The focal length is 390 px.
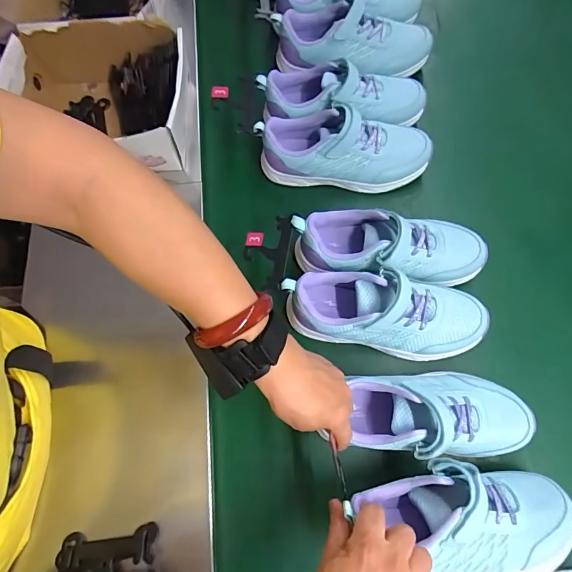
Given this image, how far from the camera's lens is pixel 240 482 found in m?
0.448

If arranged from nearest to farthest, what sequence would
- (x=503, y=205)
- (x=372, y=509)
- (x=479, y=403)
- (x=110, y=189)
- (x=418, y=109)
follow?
(x=110, y=189)
(x=372, y=509)
(x=479, y=403)
(x=418, y=109)
(x=503, y=205)

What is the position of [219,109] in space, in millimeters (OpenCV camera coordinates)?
(-92, -242, 530)

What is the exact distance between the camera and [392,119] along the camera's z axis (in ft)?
1.828

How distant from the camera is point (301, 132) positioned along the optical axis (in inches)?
21.84

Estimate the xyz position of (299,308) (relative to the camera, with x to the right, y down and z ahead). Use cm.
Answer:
(1.6, 2.7, 45.1)

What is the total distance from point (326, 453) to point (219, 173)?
0.449 metres

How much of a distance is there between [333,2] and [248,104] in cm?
21.1

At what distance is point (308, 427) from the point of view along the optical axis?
33.6 centimetres

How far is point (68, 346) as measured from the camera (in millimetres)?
578

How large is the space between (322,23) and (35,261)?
542 mm

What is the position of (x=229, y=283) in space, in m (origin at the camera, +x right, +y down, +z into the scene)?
(-0.043, -0.002, 0.295)

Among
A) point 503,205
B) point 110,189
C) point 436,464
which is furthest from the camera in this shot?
point 503,205

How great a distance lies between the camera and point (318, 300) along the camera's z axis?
0.495 m

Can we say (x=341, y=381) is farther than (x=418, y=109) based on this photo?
No

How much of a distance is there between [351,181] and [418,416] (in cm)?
32.2

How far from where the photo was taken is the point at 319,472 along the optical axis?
1.503ft

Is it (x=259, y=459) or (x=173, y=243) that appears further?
(x=259, y=459)

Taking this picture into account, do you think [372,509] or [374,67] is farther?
[374,67]

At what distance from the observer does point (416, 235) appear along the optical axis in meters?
0.485

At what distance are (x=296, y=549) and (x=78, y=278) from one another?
442 mm

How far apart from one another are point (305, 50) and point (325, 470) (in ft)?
1.924

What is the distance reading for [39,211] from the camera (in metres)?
0.249
